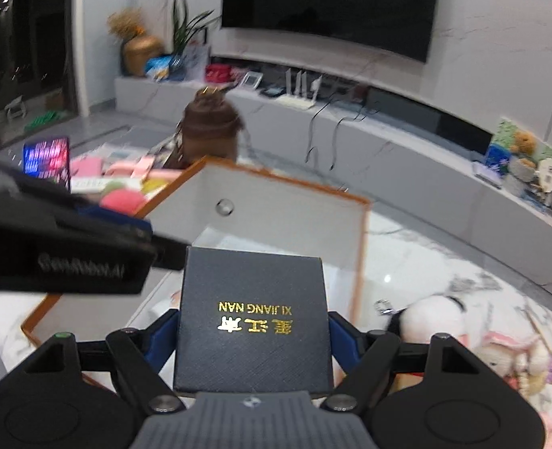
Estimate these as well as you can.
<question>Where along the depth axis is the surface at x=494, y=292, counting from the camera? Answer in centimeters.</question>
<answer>40.5</answer>
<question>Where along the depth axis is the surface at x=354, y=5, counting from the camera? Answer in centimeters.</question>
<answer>113.0</answer>
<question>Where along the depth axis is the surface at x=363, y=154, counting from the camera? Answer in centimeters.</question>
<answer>134.7</answer>
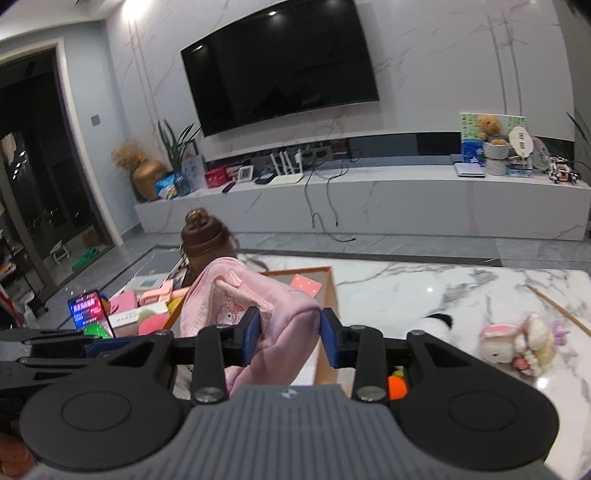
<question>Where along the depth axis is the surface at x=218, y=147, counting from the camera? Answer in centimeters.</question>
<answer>188.9</answer>
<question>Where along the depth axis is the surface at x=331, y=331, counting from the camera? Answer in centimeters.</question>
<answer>10.6</answer>
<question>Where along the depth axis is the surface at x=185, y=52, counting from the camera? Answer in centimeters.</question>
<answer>143.6</answer>
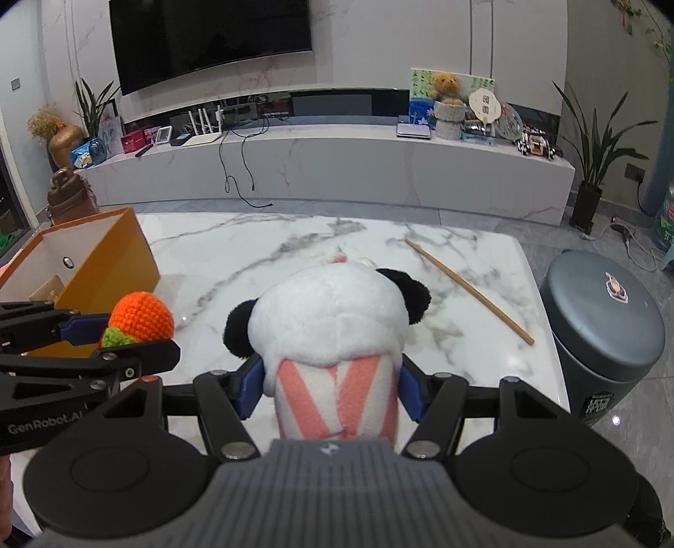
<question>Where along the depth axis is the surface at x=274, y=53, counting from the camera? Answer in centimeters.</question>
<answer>112.5</answer>
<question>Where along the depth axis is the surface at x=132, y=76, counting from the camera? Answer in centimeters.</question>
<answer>123.9</answer>
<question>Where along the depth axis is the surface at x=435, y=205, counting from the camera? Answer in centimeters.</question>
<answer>131.4</answer>
